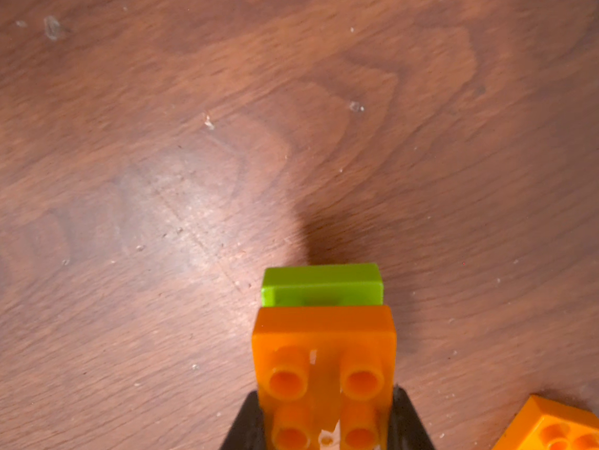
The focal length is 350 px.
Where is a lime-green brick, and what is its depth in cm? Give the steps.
Position in the image: (307, 286)
Opposite edges: (262, 286), (382, 284)
Size in the image = sqrt((382 - 262)**2 + (286 - 284)**2) = 120 px
Physical size ~ 3.2 cm
Distance from the camera = focal length * physical size / size in the image = 350 * 3.2 / 120 = 9.3 cm
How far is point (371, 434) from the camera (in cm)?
8.2
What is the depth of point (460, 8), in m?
0.094
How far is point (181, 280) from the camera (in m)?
0.120
